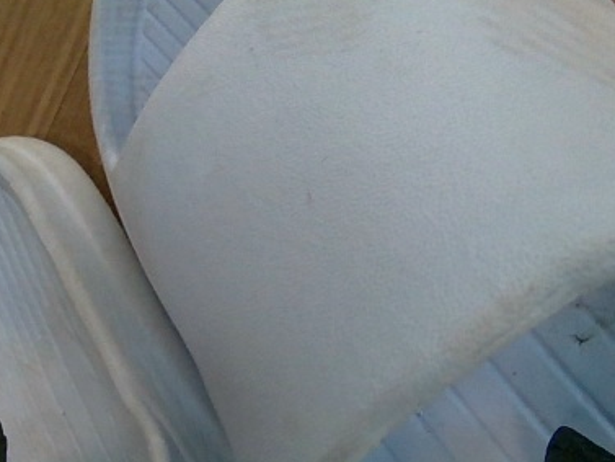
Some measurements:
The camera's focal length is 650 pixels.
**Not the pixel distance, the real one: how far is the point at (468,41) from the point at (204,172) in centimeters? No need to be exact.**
4

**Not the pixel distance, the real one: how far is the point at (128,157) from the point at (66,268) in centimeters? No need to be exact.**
4

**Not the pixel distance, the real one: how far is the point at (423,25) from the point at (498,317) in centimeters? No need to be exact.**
4

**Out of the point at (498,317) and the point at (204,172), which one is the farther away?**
point at (204,172)

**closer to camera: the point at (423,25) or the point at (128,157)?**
point at (423,25)

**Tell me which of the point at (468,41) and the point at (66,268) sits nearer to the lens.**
point at (468,41)

